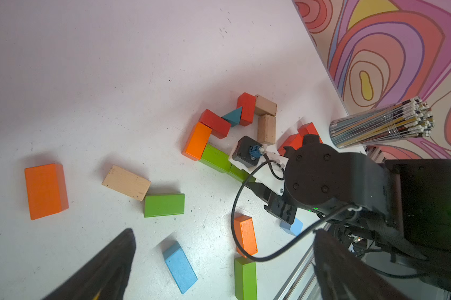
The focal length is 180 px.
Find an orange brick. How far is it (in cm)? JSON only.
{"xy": [47, 191], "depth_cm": 22.3}
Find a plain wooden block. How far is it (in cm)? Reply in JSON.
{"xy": [121, 180], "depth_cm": 25.8}
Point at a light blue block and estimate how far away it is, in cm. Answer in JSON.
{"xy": [176, 261], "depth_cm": 27.1}
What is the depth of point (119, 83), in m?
0.31
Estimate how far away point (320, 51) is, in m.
0.63
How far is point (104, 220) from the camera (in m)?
0.27
